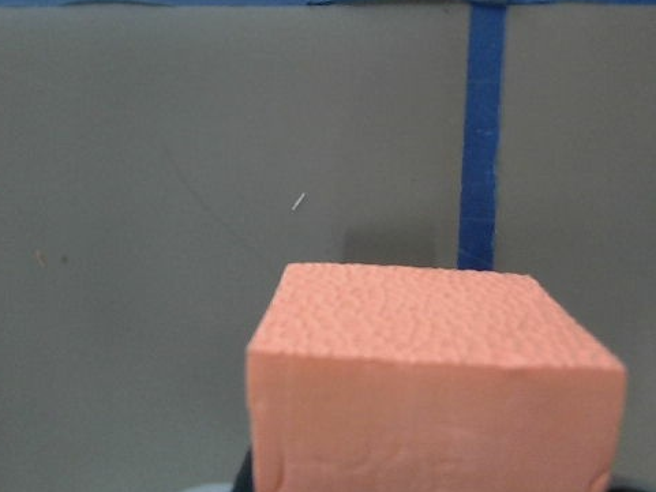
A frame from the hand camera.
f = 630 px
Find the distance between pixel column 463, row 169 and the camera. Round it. Looks like 18 centimeters.
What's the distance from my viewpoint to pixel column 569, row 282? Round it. It's about 18 centimeters away.
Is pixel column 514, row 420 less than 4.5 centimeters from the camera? No
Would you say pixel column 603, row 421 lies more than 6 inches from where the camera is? No
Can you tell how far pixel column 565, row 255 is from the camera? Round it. I'd estimate 17 centimeters.
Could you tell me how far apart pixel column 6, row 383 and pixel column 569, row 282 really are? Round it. That's roughly 17 centimeters.
